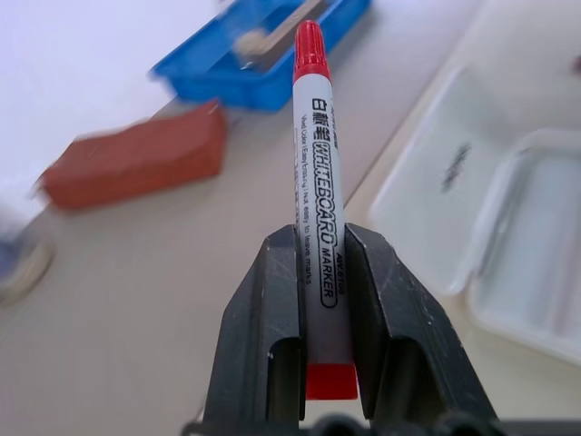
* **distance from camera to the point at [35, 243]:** 405 mm.
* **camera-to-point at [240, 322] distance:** 64 mm.
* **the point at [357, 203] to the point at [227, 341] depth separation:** 273 mm.
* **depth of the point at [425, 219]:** 244 mm.
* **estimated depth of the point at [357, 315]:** 74 mm.
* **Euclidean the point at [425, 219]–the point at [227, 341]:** 210 mm.
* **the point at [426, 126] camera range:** 259 mm.
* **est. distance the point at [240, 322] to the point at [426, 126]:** 239 mm.
